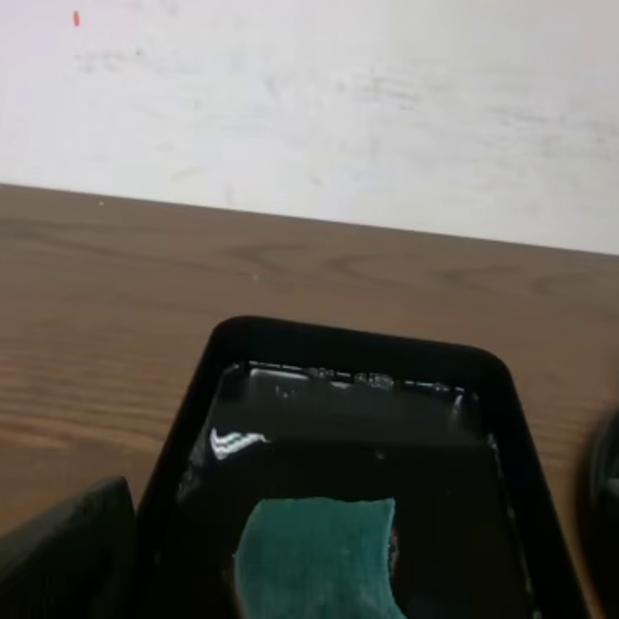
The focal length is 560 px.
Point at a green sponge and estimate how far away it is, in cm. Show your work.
Location: (322, 554)
Edge pixels: (234, 557), (389, 557)
Apparent span = 389 - 234 = 155 px
True span ≈ 7.0 cm
Depth = focal length * true span / apparent span = 560 * 7.0 / 155 = 25.3 cm
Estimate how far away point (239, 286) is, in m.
0.453
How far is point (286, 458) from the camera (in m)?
0.305
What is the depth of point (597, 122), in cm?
55.6
